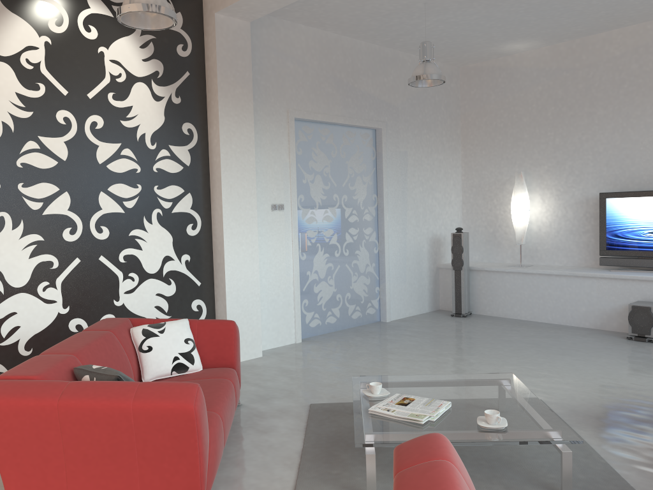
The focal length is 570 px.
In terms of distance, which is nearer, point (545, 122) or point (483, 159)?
point (545, 122)

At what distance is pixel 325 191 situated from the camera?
6.64 m

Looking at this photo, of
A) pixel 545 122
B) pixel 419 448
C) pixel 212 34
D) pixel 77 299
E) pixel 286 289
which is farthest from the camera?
pixel 545 122

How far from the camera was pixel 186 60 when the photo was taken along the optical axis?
5270 mm

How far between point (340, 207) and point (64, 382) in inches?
183

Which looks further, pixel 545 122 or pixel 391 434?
pixel 545 122

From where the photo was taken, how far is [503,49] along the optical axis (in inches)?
292

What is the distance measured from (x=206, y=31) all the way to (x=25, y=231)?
247cm

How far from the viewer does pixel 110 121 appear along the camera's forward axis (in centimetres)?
480

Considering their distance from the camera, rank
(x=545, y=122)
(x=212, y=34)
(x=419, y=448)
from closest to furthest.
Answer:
(x=419, y=448)
(x=212, y=34)
(x=545, y=122)

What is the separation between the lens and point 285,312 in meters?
6.14

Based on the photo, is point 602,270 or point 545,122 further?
point 545,122

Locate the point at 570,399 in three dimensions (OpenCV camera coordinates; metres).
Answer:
(1.79, 1.14, 4.16)

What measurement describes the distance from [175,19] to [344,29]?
3162 millimetres

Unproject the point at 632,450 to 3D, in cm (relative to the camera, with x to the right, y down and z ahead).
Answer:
(177, 119, 326)

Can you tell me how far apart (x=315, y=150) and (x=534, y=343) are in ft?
10.4

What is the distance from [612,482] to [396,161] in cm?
506

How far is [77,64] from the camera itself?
181 inches

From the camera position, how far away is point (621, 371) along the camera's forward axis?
15.8 feet

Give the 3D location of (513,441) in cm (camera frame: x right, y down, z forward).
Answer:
(90, 95, 273)

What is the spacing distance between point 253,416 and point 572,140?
5461 mm

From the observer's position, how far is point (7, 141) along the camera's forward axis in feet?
14.0

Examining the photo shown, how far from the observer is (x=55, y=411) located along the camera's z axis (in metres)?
2.36
